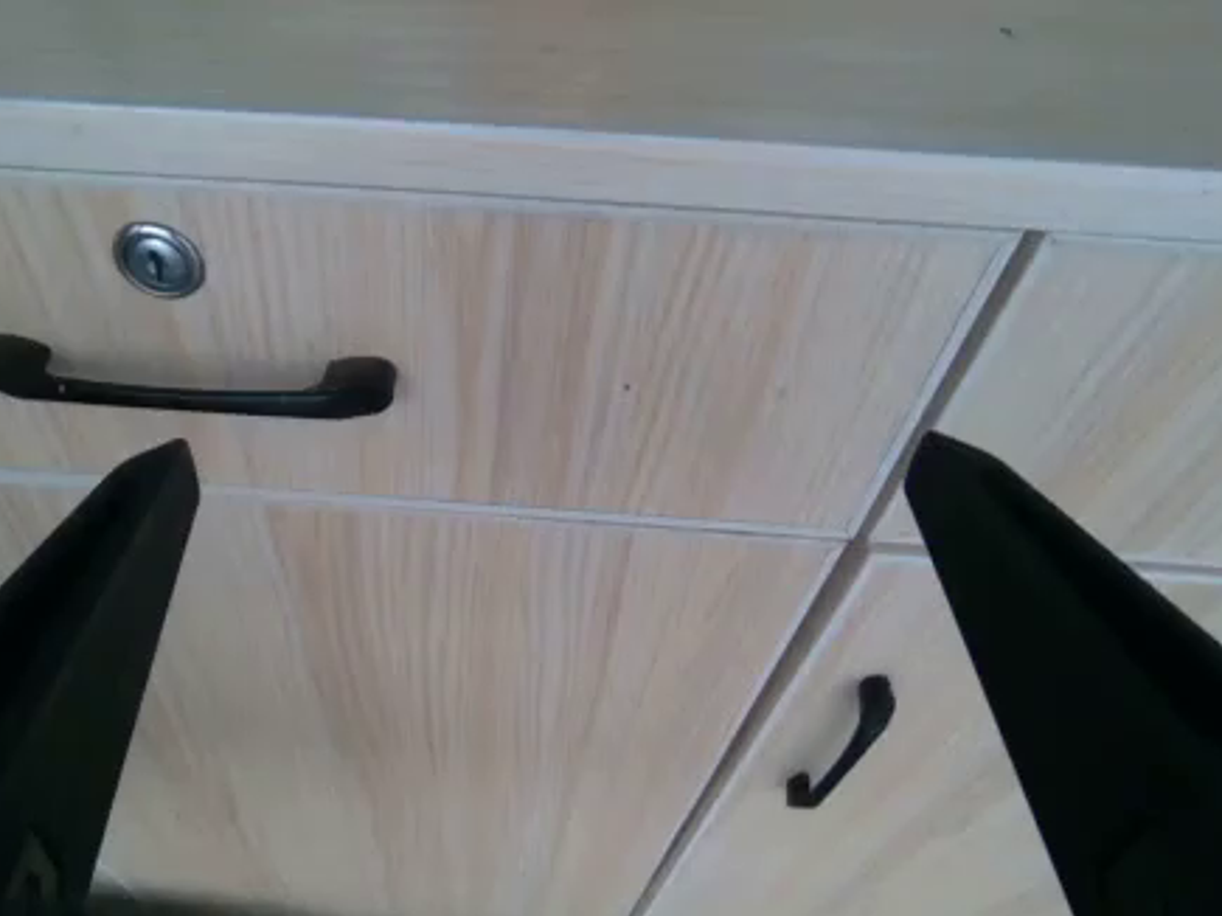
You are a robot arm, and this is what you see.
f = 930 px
### Hey, how wide's the lock, in inches?
1.0 in

